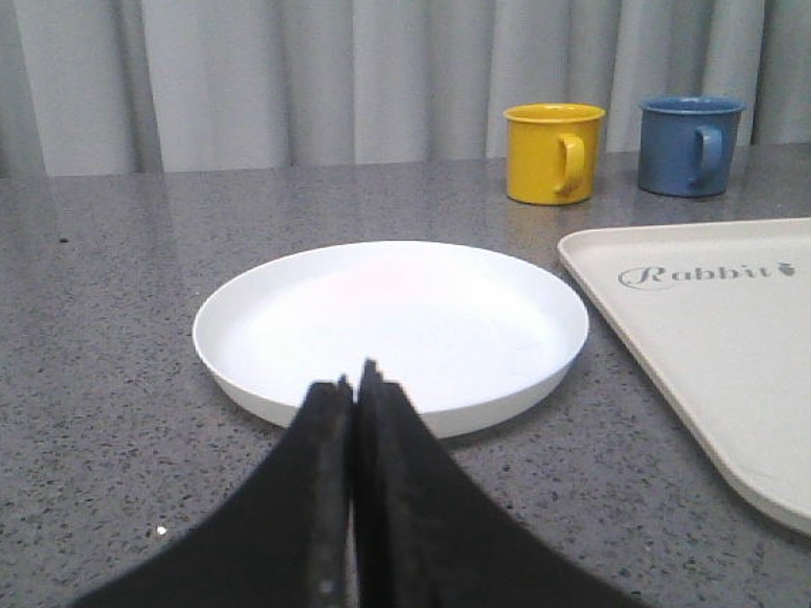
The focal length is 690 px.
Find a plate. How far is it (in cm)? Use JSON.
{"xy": [475, 329], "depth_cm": 35.3}
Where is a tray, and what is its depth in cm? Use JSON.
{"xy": [705, 301], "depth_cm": 36.4}
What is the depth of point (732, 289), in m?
0.375
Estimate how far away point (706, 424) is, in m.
0.264
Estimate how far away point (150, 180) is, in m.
0.691
